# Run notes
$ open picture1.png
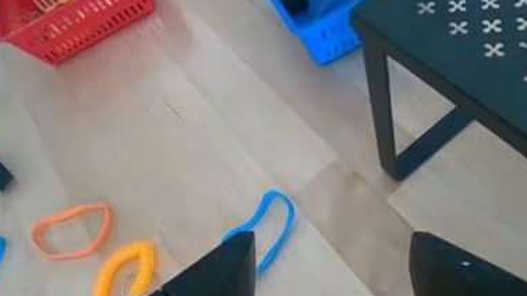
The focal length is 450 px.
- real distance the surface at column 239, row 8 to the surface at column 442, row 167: 25.0 cm
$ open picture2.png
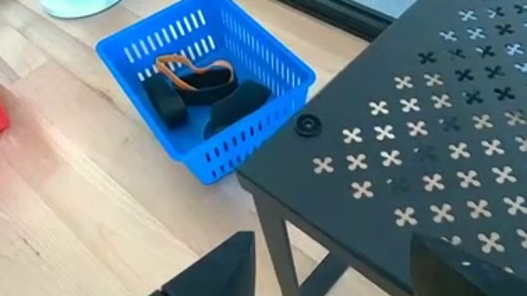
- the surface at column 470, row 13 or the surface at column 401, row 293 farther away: the surface at column 470, row 13
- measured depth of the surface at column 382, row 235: 13.2 cm
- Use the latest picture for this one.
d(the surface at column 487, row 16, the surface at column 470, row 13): 0.7 cm
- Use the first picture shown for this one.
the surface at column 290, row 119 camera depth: 35.7 cm
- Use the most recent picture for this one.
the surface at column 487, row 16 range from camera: 18.4 cm
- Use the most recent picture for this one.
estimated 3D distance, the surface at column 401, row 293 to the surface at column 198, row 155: 19.9 cm
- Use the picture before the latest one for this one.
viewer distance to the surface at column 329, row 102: 35.3 cm
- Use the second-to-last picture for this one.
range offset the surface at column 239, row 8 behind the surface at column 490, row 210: 16.9 cm
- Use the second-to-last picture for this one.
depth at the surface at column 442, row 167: 29.7 cm
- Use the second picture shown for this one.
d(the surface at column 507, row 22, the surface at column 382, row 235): 11.1 cm
